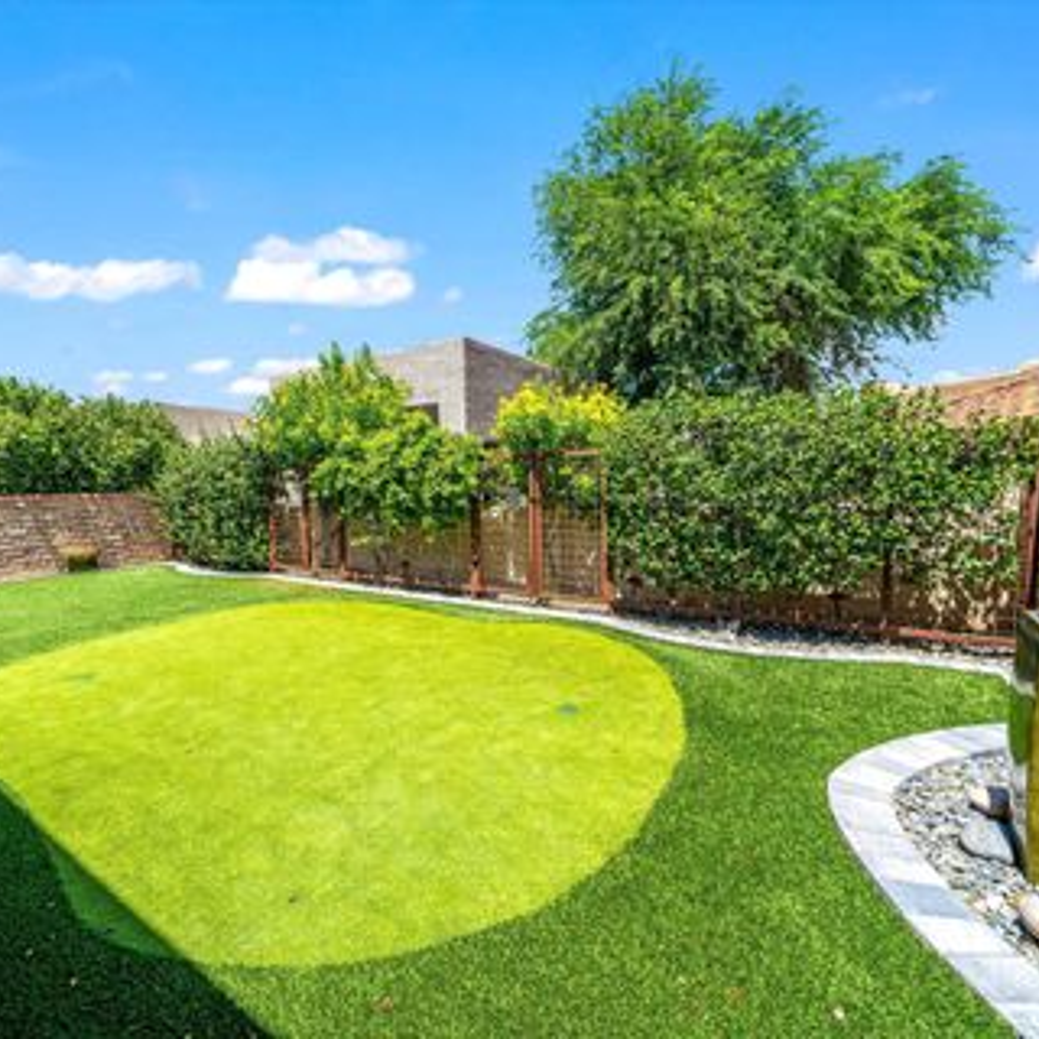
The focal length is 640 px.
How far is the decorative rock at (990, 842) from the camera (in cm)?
330.3
